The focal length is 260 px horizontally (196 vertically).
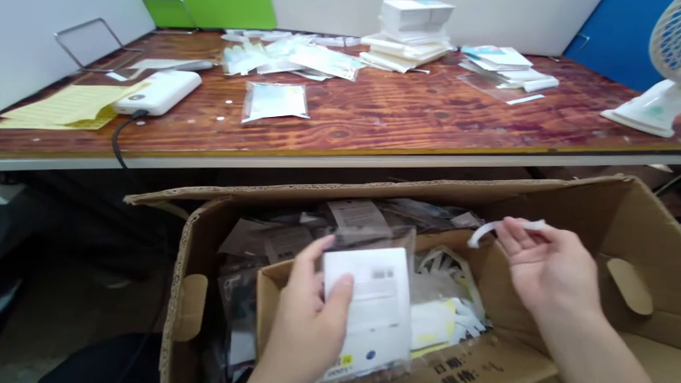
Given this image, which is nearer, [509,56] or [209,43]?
[509,56]

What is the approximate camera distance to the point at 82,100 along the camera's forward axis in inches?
16.36

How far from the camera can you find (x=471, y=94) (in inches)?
19.08

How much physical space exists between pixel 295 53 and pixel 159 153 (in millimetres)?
379

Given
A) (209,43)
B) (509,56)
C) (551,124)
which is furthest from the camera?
(209,43)

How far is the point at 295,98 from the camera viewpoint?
45.7 centimetres

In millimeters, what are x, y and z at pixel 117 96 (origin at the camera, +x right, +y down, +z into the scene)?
(-323, -186, 409)

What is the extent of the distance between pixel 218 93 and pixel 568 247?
57.6 cm

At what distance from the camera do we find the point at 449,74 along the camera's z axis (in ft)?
1.799

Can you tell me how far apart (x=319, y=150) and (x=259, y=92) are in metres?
0.203

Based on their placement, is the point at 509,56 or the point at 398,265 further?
the point at 509,56

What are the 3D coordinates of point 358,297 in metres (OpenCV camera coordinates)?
(0.018, 0.129, 0.255)

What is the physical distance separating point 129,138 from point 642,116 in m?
0.817

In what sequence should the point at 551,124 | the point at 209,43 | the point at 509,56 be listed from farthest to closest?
the point at 209,43 → the point at 509,56 → the point at 551,124

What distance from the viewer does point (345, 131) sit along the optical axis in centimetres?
39.2

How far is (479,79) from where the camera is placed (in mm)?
537

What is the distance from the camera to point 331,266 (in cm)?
26.1

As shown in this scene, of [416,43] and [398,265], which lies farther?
[416,43]

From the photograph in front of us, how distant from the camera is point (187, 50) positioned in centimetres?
61.5

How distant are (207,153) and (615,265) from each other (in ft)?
1.987

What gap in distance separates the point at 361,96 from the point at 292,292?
16.67 inches

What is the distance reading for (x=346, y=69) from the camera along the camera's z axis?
1.718ft

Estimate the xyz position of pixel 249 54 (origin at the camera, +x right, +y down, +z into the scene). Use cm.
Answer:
(-19.2, -38.7, 55.2)
